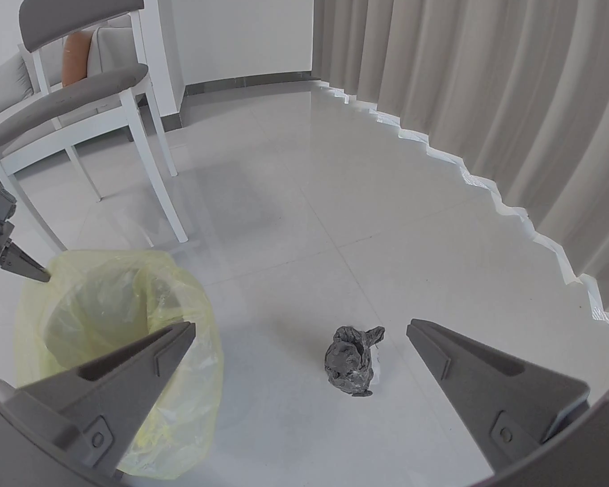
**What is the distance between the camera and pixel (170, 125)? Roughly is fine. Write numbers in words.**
One thousand seventy-two millimetres.

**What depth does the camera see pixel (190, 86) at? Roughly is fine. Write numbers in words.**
One thousand four hundred sixty-five millimetres.

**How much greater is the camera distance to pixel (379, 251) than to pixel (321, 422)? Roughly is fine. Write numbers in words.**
Two hundred forty-seven millimetres.

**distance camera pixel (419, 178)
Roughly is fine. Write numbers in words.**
Eight hundred forty-seven millimetres.

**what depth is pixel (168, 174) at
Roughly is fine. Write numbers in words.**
Eight hundred nineteen millimetres.

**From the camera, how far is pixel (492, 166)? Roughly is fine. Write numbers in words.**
Seven hundred sixty-four millimetres.

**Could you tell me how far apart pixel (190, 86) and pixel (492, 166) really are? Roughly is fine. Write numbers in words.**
Two thousand sixty-nine millimetres.

